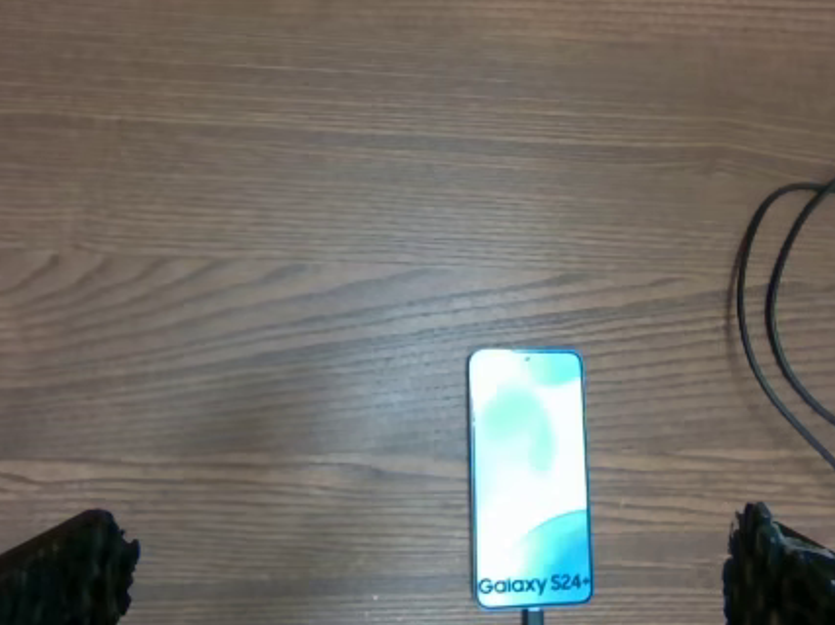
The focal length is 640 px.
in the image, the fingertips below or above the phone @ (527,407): below
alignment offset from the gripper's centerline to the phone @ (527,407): 6 cm right, 15 cm down
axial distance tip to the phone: 27 cm
